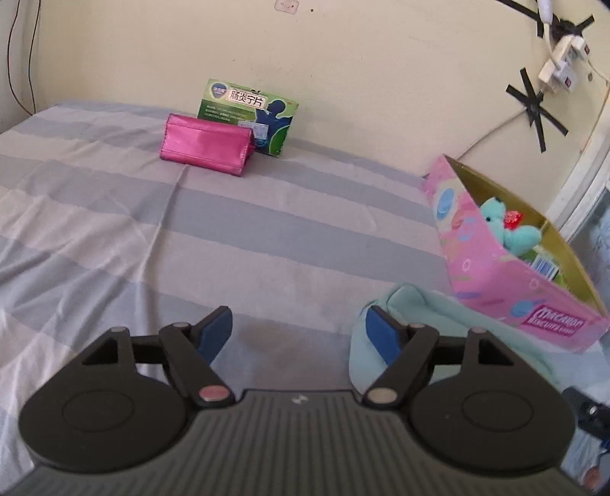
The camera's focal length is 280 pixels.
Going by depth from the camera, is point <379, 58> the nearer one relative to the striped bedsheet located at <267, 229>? No.
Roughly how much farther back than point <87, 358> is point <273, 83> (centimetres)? 34.3 centimetres.
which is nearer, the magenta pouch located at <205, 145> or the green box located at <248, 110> The magenta pouch.
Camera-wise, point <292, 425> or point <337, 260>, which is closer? Point <292, 425>.
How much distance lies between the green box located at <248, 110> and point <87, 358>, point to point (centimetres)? 34.4 centimetres.
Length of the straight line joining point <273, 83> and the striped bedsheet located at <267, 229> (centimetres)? 29.2 centimetres.
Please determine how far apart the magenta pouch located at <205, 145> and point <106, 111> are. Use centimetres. 25.5 centimetres.
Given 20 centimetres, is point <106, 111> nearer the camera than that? No.
